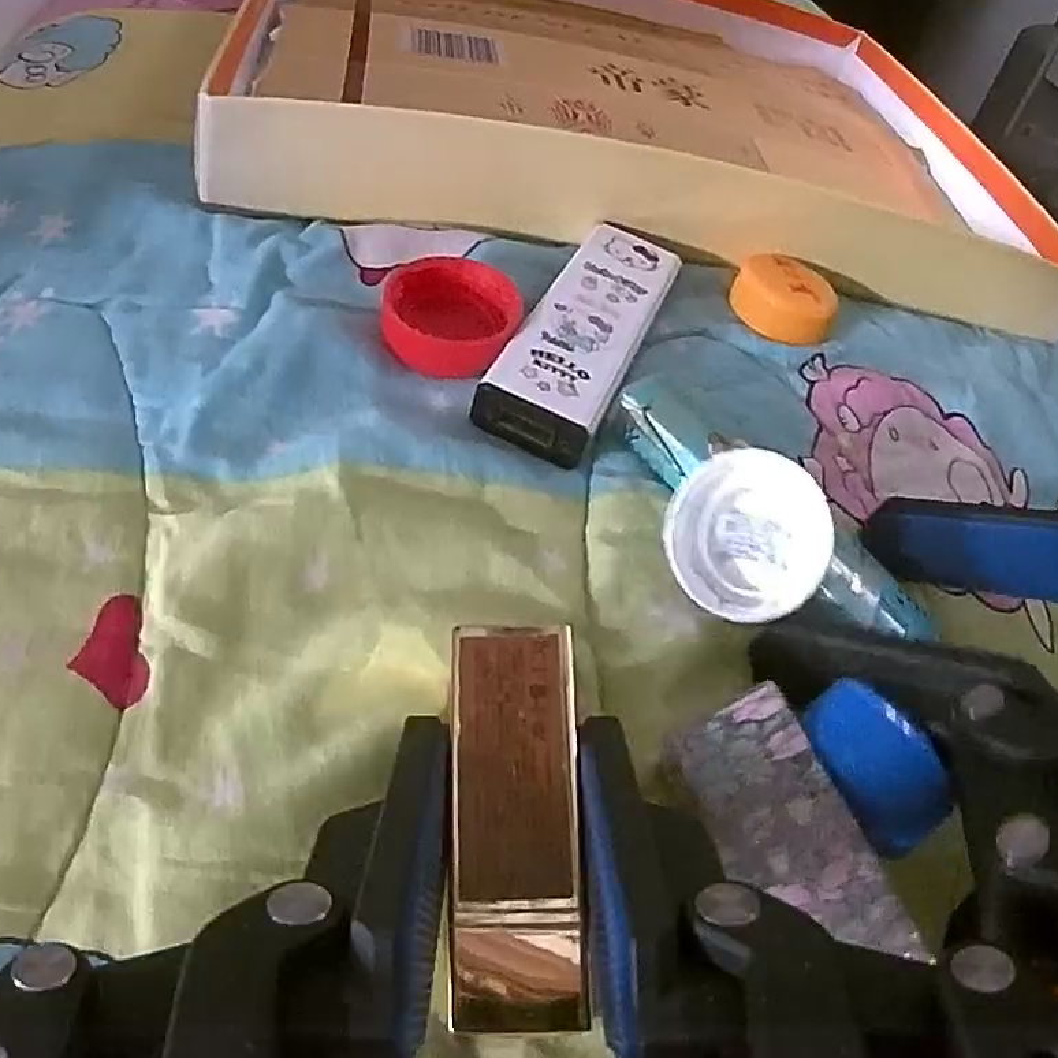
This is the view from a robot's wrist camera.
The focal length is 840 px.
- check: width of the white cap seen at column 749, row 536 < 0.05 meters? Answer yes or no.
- yes
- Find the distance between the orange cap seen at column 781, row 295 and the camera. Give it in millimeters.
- The depth is 207 millimeters.
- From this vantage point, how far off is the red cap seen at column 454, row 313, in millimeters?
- It's roughly 183 millimeters from the lens.
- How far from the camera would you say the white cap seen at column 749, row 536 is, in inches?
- 5.9 inches from the camera.
